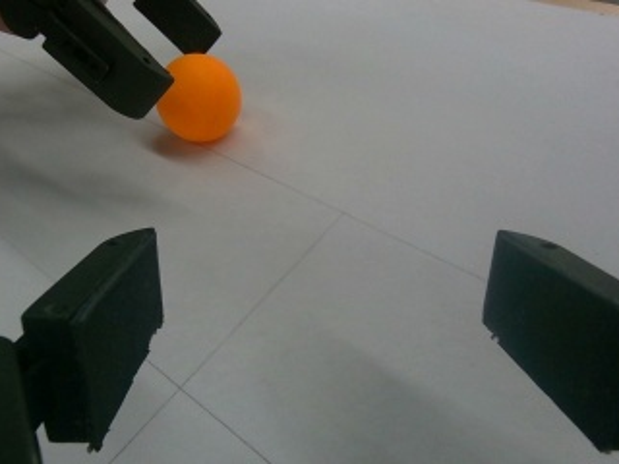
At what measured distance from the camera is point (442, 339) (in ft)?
0.455

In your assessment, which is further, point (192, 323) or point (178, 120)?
point (178, 120)

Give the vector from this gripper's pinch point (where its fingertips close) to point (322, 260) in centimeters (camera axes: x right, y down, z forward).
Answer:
(0.3, 0.4, 4.7)

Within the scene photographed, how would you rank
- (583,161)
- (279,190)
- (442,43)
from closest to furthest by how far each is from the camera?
1. (279,190)
2. (583,161)
3. (442,43)

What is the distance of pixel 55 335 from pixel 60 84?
0.241 meters

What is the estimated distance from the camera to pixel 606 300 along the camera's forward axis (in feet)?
0.201

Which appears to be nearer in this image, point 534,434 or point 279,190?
point 534,434

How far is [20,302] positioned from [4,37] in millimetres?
253

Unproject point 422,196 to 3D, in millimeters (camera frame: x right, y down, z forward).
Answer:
(49, -16, 186)

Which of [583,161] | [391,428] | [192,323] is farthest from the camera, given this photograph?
[583,161]

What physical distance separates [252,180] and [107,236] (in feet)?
0.216

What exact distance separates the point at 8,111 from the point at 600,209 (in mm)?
301

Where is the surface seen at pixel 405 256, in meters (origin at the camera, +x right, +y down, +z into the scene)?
(0.036, 0.009, 0.163)

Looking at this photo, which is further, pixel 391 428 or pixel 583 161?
pixel 583 161

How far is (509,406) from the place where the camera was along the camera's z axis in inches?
4.90

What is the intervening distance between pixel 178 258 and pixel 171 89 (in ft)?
0.253

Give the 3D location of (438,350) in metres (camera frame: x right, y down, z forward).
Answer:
(0.041, 0.038, 0.136)

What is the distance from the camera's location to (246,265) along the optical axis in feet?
0.513

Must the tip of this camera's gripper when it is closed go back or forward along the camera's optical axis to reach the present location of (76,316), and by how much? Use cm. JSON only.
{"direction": "back", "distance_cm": 5.1}

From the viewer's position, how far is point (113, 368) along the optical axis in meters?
0.073

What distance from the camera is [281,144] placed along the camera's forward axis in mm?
210

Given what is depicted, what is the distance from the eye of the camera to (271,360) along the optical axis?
0.131 metres

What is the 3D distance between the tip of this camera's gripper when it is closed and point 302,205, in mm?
69

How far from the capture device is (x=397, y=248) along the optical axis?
0.165 m

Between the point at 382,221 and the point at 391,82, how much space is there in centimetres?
11.9

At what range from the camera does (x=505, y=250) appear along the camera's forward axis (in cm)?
8.1

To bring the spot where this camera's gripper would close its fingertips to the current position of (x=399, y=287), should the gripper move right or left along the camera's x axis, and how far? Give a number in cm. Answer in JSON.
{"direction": "right", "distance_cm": 3.0}
